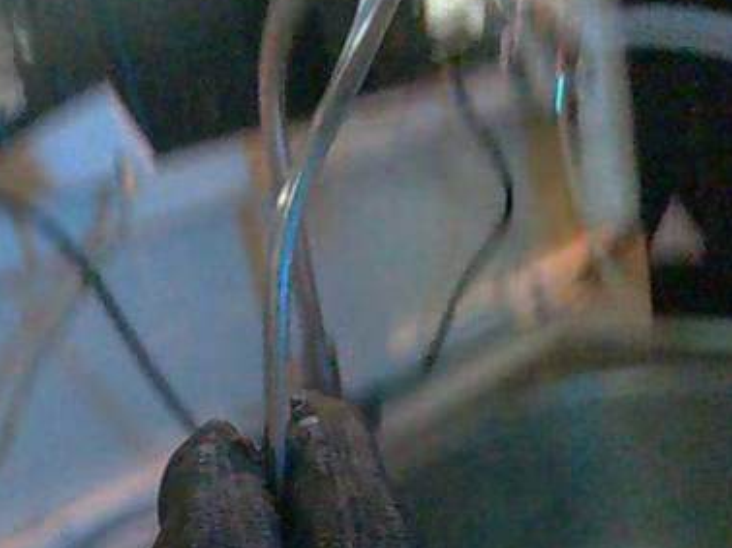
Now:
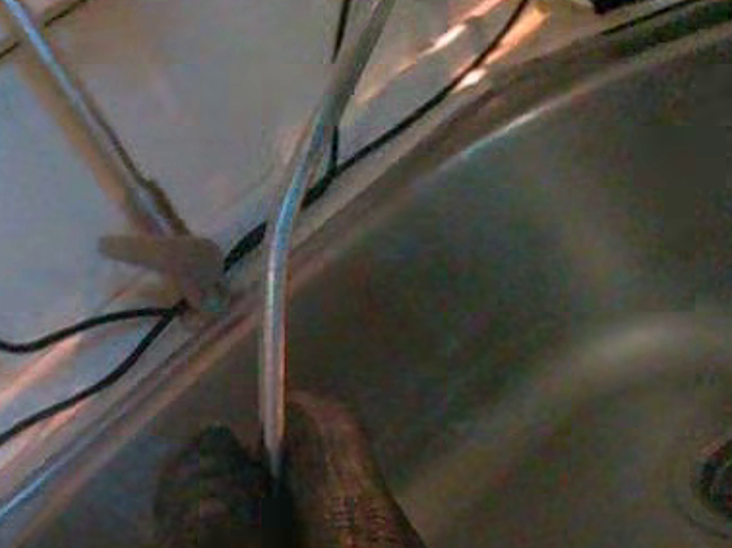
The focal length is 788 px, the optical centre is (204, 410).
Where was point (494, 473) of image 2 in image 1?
out of view
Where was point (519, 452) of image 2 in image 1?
out of view
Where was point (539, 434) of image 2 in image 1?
out of view
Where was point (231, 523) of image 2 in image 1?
on the gripper
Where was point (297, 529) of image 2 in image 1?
on the gripper
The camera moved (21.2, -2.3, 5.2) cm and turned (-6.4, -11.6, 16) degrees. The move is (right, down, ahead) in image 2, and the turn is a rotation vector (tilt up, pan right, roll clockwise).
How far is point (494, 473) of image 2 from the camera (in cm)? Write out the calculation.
In image 1: out of view, so can't triangulate
Depth ≈ 49.4 cm
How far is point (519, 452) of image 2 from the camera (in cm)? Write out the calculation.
In image 1: out of view, so can't triangulate
Depth ≈ 49.8 cm
